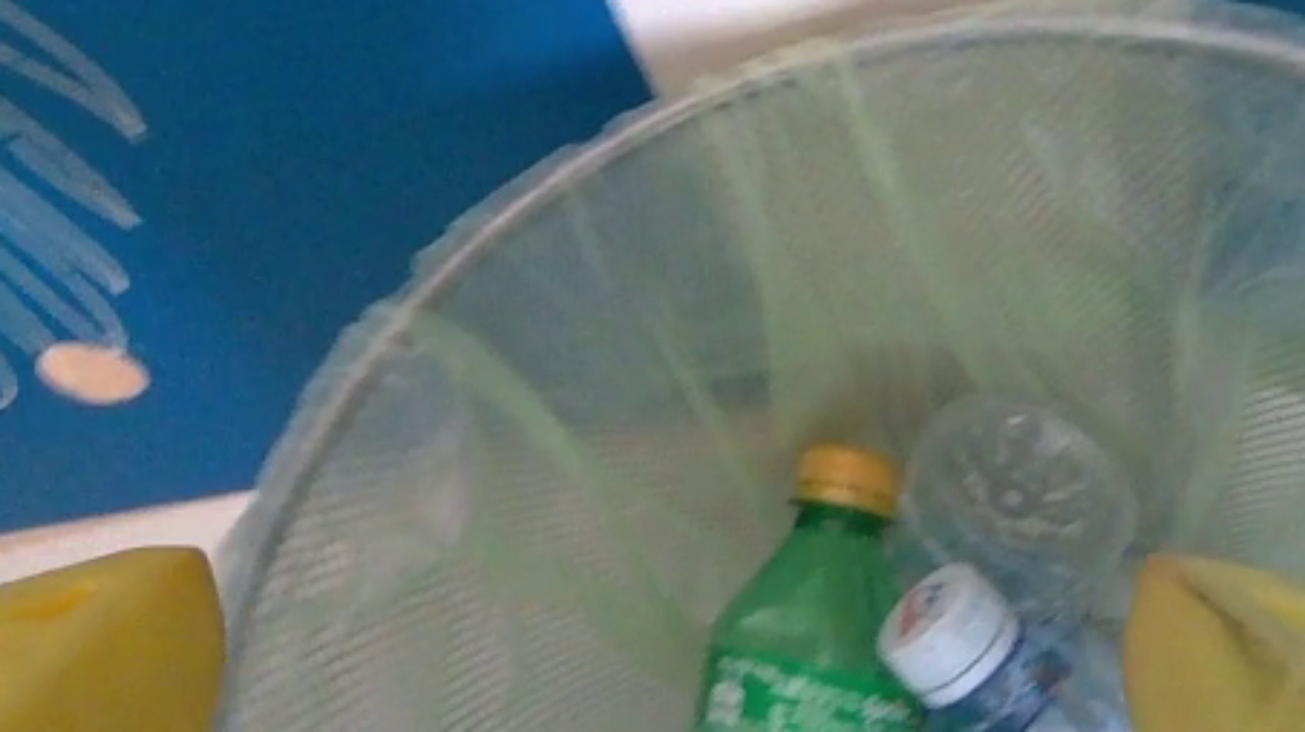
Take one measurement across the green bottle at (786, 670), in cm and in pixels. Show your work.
Physical size ≈ 5.0 cm
Edges: (707, 664), (894, 679)
Size in the image = √((894 - 707)² + (679 - 664)²) = 188 px
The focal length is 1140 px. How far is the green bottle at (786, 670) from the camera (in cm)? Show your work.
Depth = focal length · physical size / size in the image = 1140 · 5.0 / 188 = 30.3 cm
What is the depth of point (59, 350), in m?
0.372
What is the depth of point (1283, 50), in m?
0.213
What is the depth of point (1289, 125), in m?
0.217
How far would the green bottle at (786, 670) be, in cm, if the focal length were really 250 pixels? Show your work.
Depth = focal length · physical size / size in the image = 250 · 5.0 / 188 = 6.6 cm
